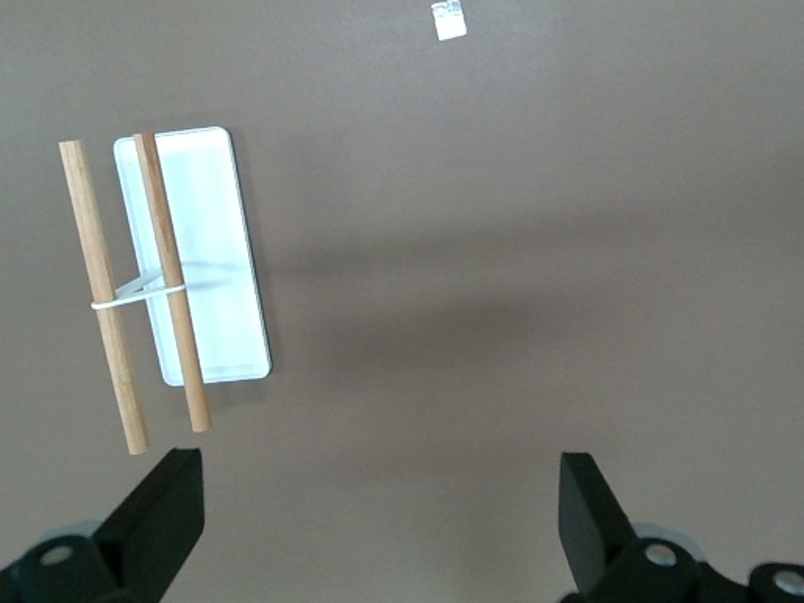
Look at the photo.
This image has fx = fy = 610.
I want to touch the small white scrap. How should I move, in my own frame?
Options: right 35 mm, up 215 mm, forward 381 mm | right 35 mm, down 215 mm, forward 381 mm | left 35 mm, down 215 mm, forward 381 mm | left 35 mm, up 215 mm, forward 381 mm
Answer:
right 35 mm, up 215 mm, forward 381 mm
